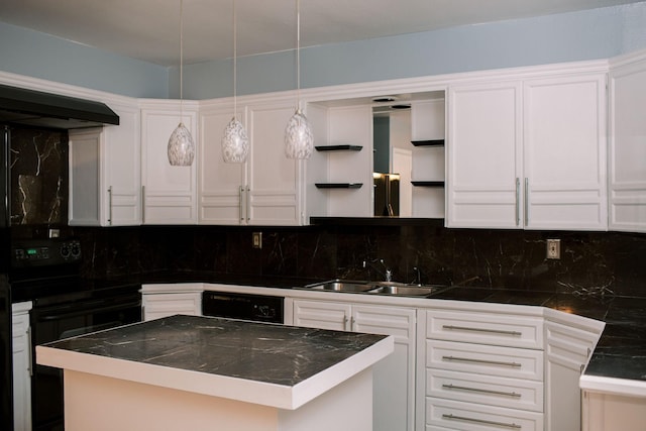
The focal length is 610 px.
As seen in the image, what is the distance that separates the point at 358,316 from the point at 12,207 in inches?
92.7

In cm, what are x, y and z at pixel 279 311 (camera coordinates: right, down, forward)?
(-28, 62, 392)

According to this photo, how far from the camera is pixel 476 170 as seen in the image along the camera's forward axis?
11.8 feet

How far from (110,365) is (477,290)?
230 centimetres

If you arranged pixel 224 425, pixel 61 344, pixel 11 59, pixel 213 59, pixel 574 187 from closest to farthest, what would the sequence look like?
1. pixel 224 425
2. pixel 61 344
3. pixel 574 187
4. pixel 11 59
5. pixel 213 59

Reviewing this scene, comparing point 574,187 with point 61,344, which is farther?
point 574,187

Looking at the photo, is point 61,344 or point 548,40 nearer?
point 61,344

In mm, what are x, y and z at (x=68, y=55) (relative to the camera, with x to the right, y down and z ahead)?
(-1791, -1128, 4258)

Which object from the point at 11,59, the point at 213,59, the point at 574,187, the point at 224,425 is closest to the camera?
the point at 224,425

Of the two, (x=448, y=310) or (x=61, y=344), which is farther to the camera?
(x=448, y=310)

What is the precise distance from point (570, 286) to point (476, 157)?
95cm

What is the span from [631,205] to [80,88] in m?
3.39

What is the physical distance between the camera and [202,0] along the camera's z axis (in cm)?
346

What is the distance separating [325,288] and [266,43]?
1.80m

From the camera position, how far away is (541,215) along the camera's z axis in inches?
134

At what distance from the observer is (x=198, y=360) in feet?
7.16

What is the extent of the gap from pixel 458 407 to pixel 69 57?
3.47 meters

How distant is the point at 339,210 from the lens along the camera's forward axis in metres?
4.38

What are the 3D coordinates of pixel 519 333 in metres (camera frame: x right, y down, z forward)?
(1.03, 0.62, 3.19)

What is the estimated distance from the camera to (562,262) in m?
3.64

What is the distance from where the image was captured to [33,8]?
3.60 meters

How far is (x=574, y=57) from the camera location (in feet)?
11.7

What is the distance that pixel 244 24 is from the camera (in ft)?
12.8
